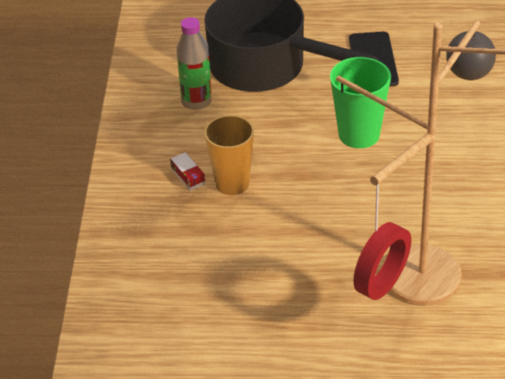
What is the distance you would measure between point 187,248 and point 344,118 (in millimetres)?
333

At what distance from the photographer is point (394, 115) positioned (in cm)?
240.2

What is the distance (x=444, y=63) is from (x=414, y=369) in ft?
2.252

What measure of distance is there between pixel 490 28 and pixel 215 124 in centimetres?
60.4

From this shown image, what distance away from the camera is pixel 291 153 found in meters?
2.343

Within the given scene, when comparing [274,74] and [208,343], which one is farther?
[274,74]

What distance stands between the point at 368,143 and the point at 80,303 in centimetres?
48.2

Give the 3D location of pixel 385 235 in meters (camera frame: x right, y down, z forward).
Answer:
(0.176, 0.061, 1.914)

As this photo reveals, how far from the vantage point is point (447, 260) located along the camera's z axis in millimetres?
2139

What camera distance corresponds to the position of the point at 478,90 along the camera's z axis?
2442mm

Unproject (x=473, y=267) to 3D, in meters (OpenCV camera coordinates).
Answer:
(0.329, 0.116, 2.145)

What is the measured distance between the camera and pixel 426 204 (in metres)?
2.023

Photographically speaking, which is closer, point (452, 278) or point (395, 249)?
point (395, 249)

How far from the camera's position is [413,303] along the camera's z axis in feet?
6.865

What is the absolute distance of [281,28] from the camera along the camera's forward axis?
2551 mm

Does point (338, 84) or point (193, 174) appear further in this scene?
point (193, 174)

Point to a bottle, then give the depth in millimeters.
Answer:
(193, 66), 2369 millimeters

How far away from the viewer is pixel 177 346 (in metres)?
2.055

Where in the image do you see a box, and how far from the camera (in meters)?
(188, 171), 2.284 meters
